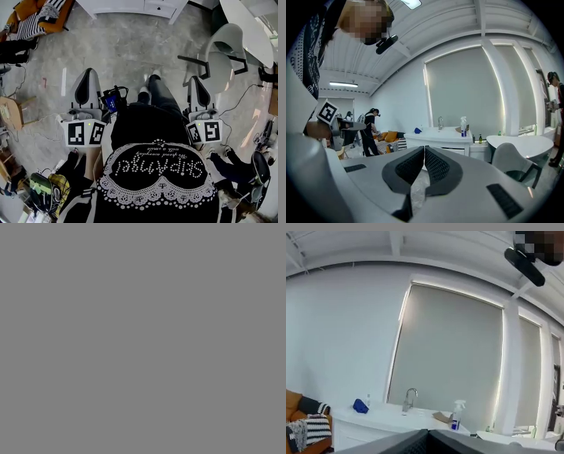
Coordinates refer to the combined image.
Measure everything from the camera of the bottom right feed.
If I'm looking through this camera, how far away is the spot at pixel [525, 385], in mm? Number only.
1531

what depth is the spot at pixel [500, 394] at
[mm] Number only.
1431

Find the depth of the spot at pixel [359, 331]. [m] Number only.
1.329

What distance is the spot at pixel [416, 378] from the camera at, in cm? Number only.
139.2

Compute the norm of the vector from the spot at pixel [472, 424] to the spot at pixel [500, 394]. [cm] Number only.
62.4

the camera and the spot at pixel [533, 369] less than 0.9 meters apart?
no

